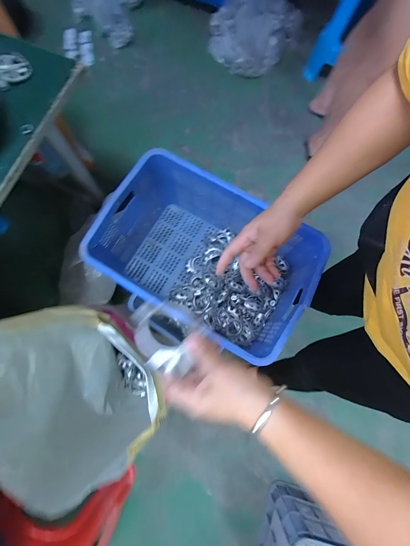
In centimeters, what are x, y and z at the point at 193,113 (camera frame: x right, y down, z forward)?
(-6.4, -90.0, 139.6)

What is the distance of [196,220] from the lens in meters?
0.904

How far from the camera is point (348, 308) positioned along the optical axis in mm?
720

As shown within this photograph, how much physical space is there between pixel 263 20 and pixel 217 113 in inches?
15.81

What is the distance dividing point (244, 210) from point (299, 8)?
1208 mm

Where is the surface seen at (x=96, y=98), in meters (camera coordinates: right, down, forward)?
(-0.527, -0.850, 1.205)

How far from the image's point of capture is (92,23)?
1.427 meters

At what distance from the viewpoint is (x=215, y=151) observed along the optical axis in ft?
4.272

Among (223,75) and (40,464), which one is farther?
(223,75)

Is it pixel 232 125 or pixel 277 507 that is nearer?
pixel 277 507

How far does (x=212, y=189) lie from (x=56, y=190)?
31.64 inches

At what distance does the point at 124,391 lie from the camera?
0.870 metres

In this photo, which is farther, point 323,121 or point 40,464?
point 323,121

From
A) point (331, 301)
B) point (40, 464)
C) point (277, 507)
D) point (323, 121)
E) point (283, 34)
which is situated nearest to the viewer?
point (40, 464)

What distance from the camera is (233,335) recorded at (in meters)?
0.714

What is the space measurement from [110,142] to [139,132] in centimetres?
16.5

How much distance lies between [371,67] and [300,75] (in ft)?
1.982

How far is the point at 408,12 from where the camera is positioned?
68.0 centimetres

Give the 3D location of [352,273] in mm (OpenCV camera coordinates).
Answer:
(397, 2, 667)

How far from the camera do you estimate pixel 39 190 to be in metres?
1.051

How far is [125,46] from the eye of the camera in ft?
4.510

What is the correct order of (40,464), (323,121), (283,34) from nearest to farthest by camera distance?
(40,464), (323,121), (283,34)

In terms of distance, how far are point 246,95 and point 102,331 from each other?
4.664ft
